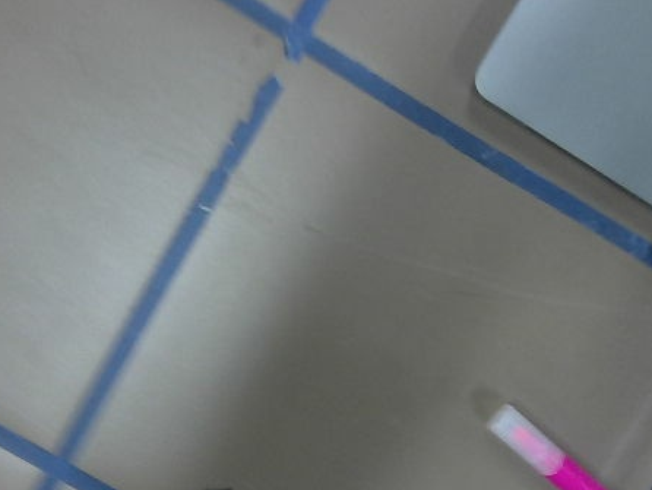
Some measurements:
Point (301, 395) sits 33.4 centimetres from the camera.
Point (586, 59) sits 30.6 centimetres from the camera.
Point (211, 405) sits 33.7 centimetres from the camera.
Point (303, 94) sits 32.3 centimetres from the camera.
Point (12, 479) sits 34.6 centimetres from the camera.
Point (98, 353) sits 33.9 centimetres from the camera.
